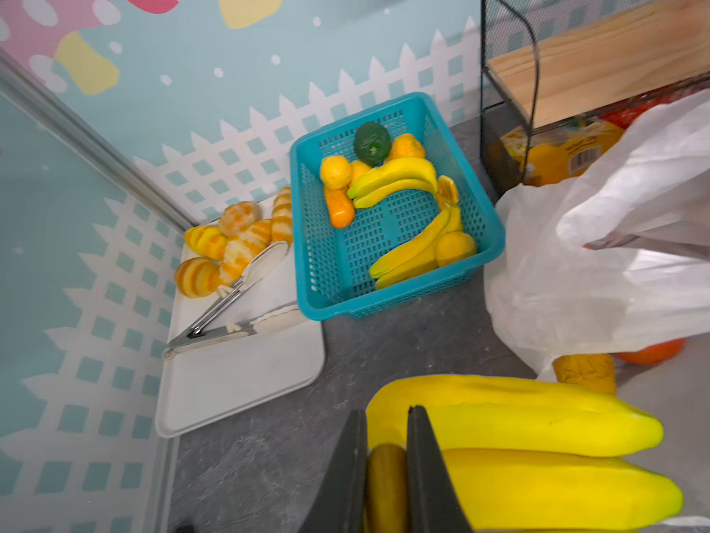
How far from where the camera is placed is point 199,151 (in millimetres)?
617

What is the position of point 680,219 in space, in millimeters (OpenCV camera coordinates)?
(304, -41, 245)

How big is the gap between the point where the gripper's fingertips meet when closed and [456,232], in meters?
0.335

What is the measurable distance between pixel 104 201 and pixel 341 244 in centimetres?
42.3

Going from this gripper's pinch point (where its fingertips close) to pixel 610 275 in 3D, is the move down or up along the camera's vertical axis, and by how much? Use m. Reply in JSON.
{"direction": "up", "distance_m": 0.043}

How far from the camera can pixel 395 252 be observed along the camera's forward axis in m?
0.443

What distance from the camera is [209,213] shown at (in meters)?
0.732

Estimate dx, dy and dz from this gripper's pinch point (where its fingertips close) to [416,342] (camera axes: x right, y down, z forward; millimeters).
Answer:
(79, 50, 316)

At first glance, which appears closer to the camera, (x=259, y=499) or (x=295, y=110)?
(x=259, y=499)

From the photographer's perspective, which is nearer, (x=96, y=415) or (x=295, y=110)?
(x=96, y=415)

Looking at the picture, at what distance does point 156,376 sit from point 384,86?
0.645m

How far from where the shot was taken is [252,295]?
1.791 ft

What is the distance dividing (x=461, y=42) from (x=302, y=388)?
2.016ft

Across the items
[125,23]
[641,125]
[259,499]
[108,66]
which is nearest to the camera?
[641,125]

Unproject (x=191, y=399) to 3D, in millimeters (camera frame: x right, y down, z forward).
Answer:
(-244, 188, 486)

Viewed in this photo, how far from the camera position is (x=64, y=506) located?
1.329ft

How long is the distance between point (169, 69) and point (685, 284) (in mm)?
665

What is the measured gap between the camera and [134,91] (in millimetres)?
523

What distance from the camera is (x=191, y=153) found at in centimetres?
61.7

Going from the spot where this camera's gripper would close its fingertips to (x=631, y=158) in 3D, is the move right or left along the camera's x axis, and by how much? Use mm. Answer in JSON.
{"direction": "right", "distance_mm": 138}

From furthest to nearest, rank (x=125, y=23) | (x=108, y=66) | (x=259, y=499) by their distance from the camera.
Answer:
(x=108, y=66)
(x=125, y=23)
(x=259, y=499)

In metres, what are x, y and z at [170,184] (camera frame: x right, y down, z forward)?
(-0.379, -0.161, 0.661)

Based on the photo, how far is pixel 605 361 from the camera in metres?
0.288

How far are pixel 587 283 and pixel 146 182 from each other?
0.744 m

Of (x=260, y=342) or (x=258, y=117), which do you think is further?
(x=258, y=117)

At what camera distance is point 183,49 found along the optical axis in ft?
1.601

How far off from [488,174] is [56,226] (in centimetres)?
68.1
